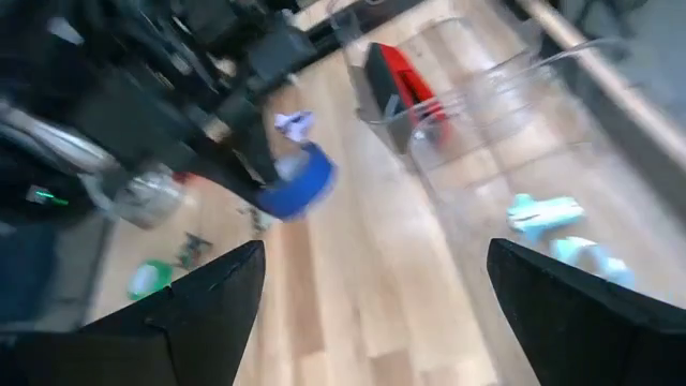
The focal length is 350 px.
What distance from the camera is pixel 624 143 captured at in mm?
307

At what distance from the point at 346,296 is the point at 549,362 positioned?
0.293 metres

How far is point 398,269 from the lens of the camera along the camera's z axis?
1.148ft

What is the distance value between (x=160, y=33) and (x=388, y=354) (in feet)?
1.016

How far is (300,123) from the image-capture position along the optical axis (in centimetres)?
51.2

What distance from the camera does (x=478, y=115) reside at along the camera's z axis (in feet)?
1.299

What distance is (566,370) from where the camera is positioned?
7.4 cm

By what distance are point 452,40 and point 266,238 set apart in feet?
1.210

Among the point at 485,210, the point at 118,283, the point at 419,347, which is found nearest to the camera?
the point at 419,347

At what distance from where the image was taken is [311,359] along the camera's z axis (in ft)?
1.127

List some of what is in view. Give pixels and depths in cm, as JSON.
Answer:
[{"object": "red stapler", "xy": [391, 74], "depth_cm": 40.0}]

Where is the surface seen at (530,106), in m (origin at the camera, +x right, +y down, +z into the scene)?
(0.197, -0.094, 0.371)

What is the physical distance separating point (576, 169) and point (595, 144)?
32 mm

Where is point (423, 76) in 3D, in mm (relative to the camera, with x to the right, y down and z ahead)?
(102, -157, 463)

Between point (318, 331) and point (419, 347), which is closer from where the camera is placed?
point (419, 347)

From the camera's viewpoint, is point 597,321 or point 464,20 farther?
point 464,20

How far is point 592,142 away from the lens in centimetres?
32.3

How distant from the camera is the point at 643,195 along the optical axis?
0.933 ft
